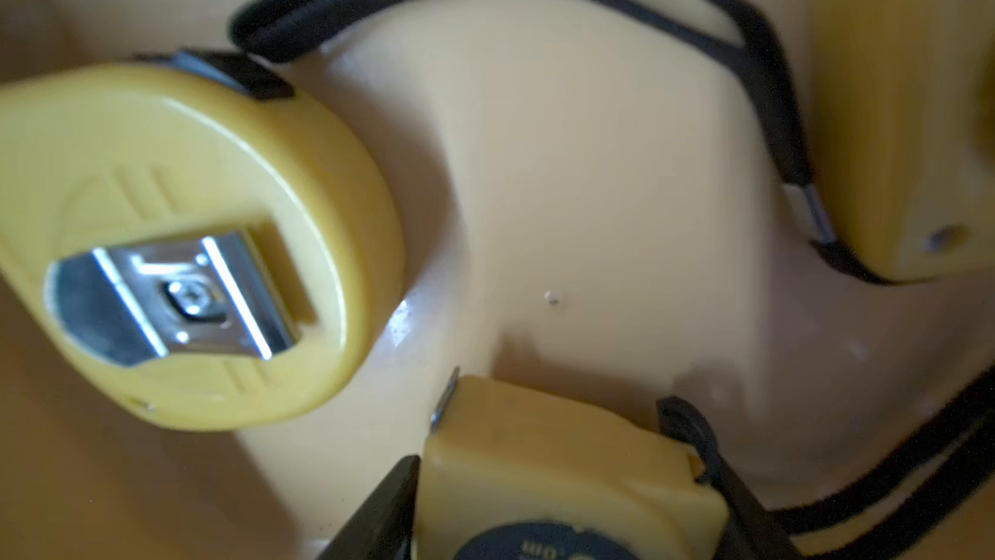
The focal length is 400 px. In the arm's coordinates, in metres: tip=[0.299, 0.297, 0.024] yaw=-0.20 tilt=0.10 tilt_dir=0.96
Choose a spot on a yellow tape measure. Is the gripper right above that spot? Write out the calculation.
Yellow tape measure: pixel (572, 530)
Spot straight below the gripper: (556, 485)
Error right in the image ≈ 0.002 m
Error up in the image ≈ 0.017 m, after correcting for the viewing angle (in raw pixels, the point is below the landing spot)
Image right, in the arm's axes = (cos(yaw), sin(yaw)) = (cos(-0.20), sin(-0.20)) = (0.980, -0.199)
Image up, in the arm's axes = (-sin(yaw), cos(yaw)) = (0.199, 0.980)
Move = error right × image right + error up × image up = 0.002 × (0.980, -0.199) + 0.017 × (0.199, 0.980) = (0.005, 0.016) m
New position = tip + move = (0.299, 0.297) + (0.005, 0.016) = (0.304, 0.313) m
Length of the move = √(0.005² + 0.016²) = 0.017 m
Lined up (within 0.02 m)? 0.017 < 0.02, so yes
